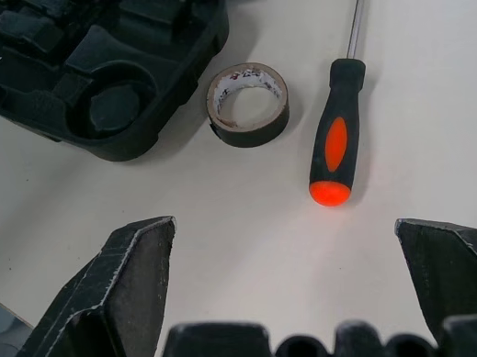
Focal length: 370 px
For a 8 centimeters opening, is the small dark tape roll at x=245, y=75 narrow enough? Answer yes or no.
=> yes
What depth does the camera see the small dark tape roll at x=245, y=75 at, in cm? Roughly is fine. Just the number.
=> 23
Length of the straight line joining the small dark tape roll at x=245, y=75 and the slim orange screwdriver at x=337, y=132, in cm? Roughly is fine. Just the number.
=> 8
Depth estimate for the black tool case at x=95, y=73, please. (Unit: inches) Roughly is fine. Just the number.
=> 9
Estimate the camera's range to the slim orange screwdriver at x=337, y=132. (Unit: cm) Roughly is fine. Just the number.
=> 20
